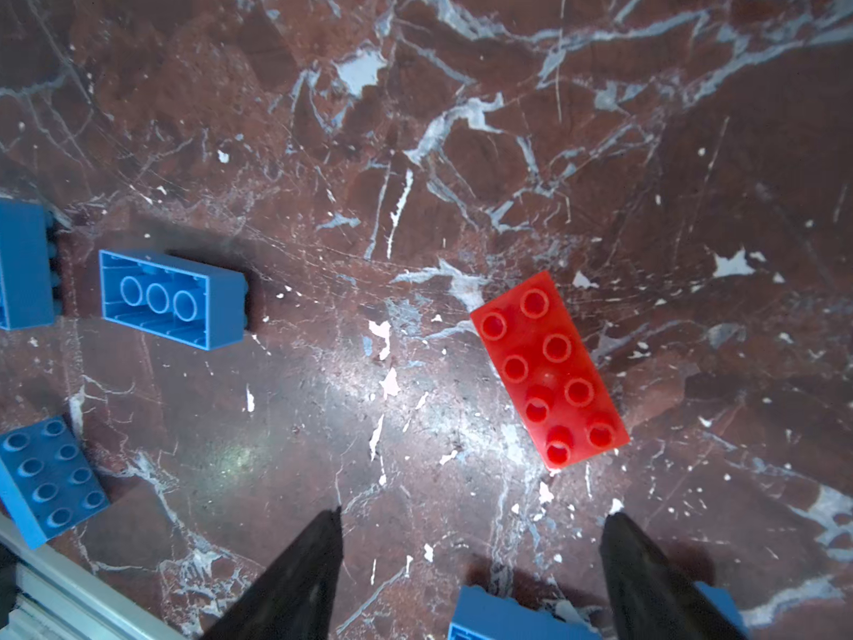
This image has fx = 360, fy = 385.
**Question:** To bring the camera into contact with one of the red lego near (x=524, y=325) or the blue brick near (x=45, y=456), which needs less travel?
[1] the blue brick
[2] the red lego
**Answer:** [2]

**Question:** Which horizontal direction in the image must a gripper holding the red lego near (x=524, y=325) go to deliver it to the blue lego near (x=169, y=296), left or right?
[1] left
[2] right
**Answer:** [1]

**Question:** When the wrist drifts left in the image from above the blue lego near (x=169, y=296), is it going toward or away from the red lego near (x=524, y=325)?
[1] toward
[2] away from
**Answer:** [2]

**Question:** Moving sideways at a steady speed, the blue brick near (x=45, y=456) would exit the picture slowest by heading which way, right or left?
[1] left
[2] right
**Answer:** [2]

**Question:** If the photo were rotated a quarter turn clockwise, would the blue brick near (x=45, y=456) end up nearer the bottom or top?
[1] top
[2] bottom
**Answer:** [1]

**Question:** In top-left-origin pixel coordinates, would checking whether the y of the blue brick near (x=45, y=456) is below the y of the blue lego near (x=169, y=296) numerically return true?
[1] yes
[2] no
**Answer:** [2]

